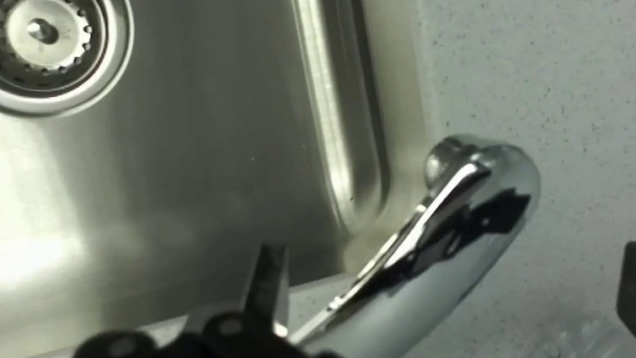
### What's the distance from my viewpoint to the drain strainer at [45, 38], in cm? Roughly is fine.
roughly 42 centimetres

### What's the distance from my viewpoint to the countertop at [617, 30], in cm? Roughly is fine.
roughly 33 centimetres

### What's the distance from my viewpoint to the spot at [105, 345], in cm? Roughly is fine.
roughly 11 centimetres

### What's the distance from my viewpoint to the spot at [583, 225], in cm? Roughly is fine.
roughly 34 centimetres

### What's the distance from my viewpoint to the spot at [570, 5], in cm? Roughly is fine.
roughly 32 centimetres

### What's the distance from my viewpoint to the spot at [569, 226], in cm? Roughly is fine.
roughly 33 centimetres

